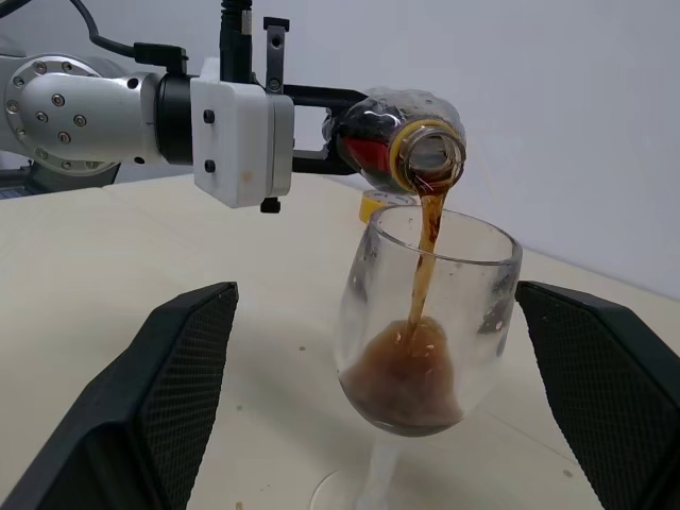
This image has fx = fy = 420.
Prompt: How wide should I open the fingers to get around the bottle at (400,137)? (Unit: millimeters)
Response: roughly 46 mm

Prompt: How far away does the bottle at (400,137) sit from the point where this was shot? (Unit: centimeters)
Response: roughly 16.6 cm

